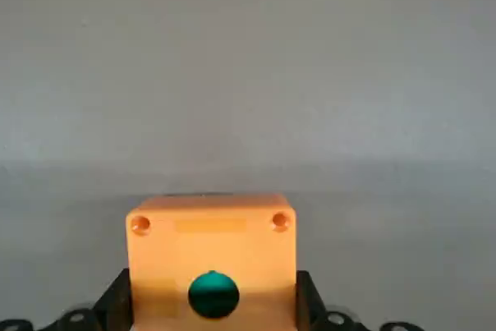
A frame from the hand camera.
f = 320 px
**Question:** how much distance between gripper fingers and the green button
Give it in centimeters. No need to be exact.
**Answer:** about 2 centimeters

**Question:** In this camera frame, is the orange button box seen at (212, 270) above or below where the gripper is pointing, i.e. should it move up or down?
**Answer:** up

